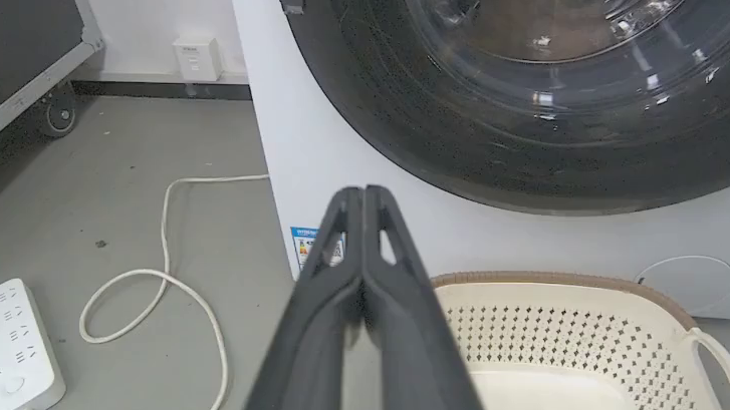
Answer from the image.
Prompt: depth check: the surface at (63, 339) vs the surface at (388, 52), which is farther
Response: The surface at (63, 339) is more distant.

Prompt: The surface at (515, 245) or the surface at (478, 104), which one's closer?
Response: It looks like the surface at (478, 104) is nearer.

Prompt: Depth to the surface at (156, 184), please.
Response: 38.2 inches.

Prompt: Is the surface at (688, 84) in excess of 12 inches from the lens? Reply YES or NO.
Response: YES.

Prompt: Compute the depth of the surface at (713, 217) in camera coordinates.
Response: Looks like 20.4 inches.

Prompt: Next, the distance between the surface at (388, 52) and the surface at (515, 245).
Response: That's roughly 11.4 inches.

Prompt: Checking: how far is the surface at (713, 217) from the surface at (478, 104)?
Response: About 11.5 inches apart.

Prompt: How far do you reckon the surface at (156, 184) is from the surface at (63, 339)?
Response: About 13.5 inches apart.

